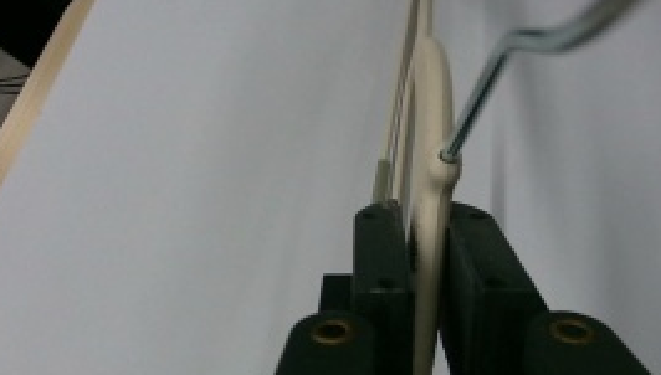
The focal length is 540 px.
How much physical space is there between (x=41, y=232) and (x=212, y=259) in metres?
0.16

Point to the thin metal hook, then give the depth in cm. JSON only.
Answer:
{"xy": [542, 40], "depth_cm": 23.6}

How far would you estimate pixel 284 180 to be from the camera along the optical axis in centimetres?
28.0

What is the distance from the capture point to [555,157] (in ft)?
0.69

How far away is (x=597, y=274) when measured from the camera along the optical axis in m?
0.18

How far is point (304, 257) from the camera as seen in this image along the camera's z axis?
248 millimetres

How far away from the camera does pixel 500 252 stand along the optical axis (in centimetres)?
8.4

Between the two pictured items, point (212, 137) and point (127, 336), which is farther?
point (212, 137)

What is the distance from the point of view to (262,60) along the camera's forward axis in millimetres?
342

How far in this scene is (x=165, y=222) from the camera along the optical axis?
0.31 m

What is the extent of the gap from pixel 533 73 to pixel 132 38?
1.058 ft

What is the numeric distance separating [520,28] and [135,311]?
23.9 cm

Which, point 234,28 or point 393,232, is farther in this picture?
point 234,28

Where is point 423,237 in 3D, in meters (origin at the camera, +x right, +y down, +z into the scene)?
(0.017, 0.009, 0.094)

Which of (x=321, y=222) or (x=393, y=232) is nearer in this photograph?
(x=393, y=232)

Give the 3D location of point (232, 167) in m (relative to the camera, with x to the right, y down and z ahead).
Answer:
(-0.054, -0.011, 0.305)

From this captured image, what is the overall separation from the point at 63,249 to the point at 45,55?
0.29 metres

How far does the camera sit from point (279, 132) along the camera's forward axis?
0.987 ft
